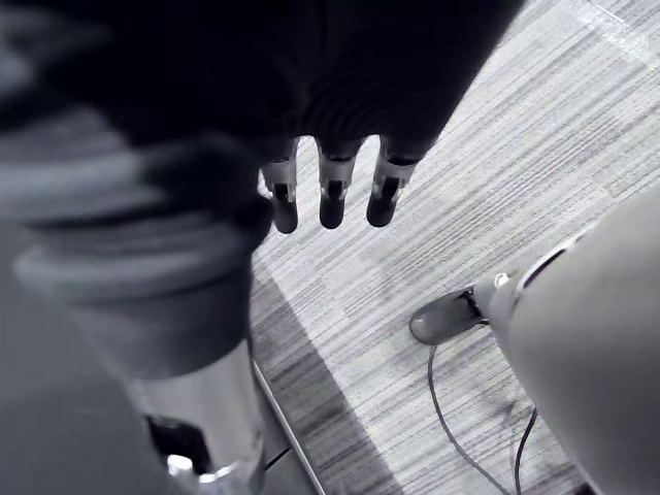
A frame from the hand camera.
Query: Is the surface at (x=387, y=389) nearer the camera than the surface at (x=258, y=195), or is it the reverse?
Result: It looks like the surface at (x=258, y=195) is nearer.
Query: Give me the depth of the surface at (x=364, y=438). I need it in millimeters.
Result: Depth: 542 mm.
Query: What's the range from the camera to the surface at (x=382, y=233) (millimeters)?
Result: It's about 575 mm away.
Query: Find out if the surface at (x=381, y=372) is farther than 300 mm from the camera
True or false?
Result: True.
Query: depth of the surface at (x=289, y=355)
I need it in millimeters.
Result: Depth: 606 mm.
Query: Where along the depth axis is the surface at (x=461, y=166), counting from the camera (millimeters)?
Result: 545 mm from the camera.
